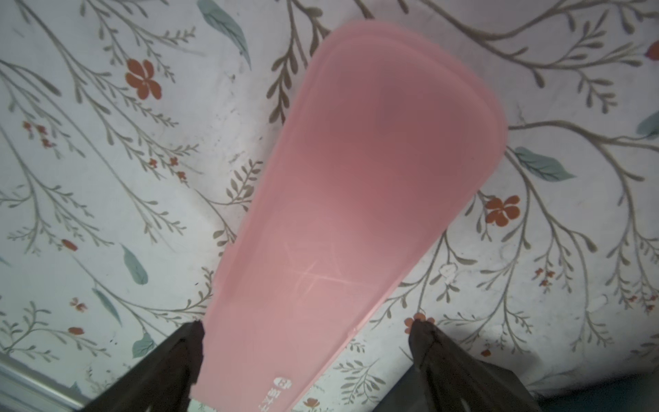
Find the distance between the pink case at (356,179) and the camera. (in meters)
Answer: About 0.099 m
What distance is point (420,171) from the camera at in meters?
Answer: About 0.097 m
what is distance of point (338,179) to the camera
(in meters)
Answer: About 0.099 m
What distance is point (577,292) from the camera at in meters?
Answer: About 0.121 m
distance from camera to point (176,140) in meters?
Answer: About 0.103 m
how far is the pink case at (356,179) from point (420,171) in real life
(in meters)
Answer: About 0.027 m
